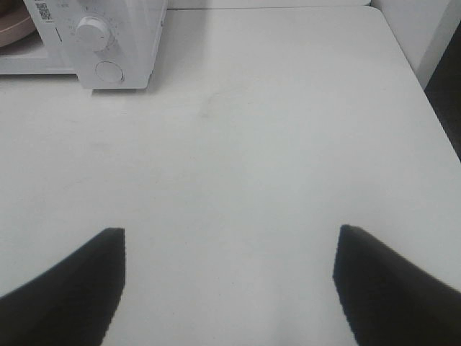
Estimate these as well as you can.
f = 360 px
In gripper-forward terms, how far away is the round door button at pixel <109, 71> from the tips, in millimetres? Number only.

405

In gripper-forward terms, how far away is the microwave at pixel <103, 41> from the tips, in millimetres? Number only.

362

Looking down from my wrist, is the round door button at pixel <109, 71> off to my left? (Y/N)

Y

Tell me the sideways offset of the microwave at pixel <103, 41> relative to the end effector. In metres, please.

0.146 left

